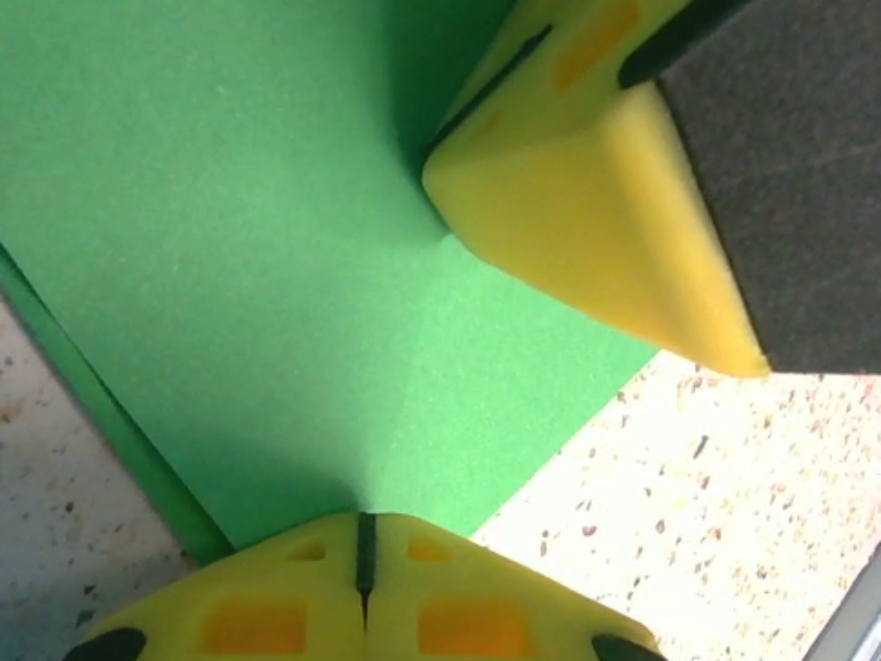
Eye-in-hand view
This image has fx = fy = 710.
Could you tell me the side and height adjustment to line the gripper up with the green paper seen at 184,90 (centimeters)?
Left by 1.9cm and up by 5.9cm
